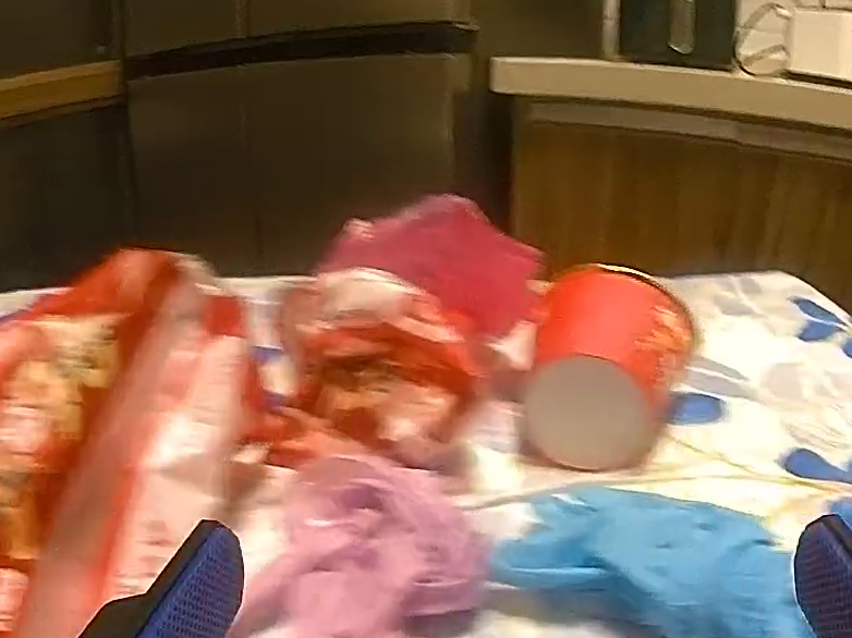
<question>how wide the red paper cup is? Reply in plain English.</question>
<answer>The red paper cup: about 2.2 inches.</answer>
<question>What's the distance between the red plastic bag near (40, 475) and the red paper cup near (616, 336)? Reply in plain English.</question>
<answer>~8.0 inches</answer>
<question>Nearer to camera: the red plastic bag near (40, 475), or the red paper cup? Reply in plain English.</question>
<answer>That's the red plastic bag.</answer>
